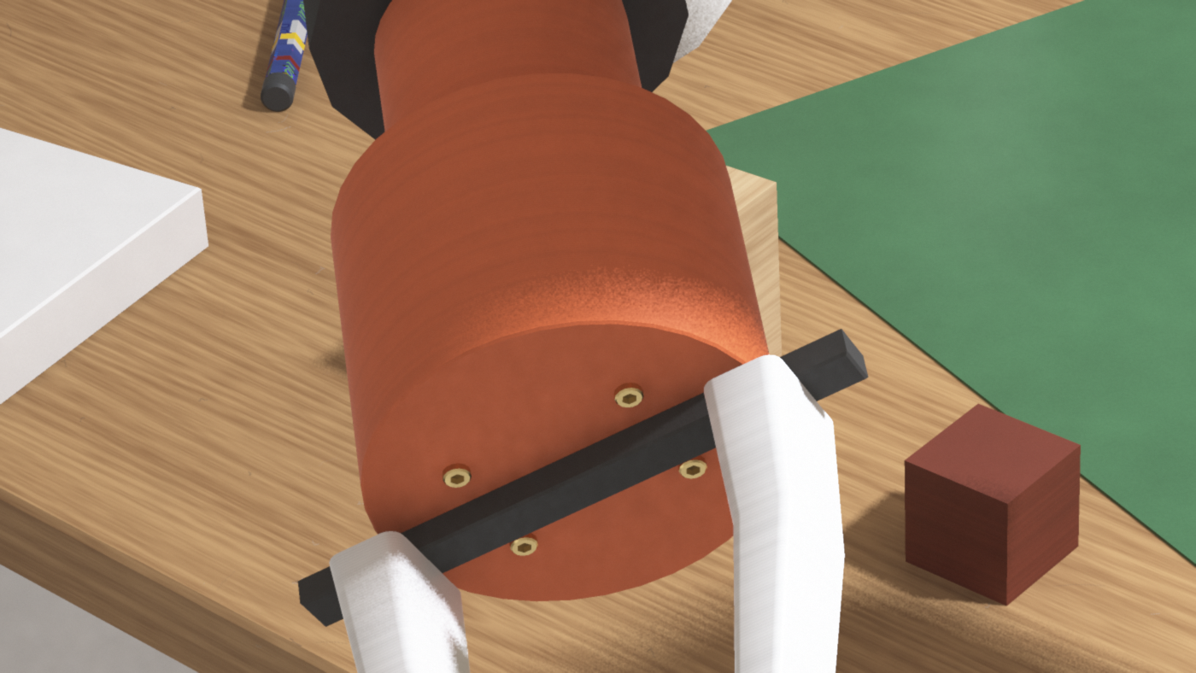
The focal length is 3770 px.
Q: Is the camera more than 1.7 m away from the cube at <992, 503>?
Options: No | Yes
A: No
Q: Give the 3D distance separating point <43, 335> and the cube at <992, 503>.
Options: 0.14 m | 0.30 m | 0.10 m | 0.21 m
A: 0.30 m
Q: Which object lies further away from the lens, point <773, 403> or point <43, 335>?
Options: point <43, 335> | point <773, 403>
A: point <43, 335>
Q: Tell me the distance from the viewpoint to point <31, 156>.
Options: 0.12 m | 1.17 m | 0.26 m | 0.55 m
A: 1.17 m
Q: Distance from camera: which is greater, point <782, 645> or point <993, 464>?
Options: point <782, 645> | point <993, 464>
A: point <993, 464>
